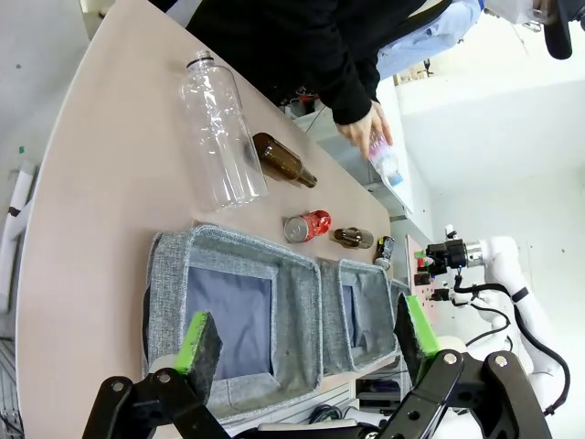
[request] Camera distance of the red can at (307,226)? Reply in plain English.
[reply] The red can at (307,226) appears at a camera distance of 0.607 meters.
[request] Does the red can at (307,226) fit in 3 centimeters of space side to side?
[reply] no
